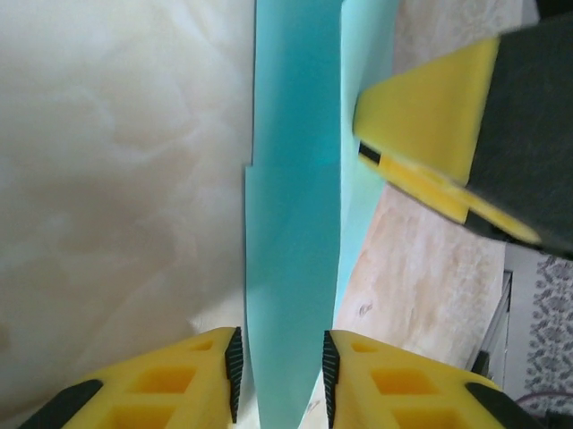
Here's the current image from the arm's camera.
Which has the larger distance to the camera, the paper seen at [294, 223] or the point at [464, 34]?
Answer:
the point at [464, 34]
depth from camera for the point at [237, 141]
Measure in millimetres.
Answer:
102 millimetres
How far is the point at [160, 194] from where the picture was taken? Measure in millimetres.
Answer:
85 millimetres
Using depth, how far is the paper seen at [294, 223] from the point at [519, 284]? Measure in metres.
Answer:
0.646 metres
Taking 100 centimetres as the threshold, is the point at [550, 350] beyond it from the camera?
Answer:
no
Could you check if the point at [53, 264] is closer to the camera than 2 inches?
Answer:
no
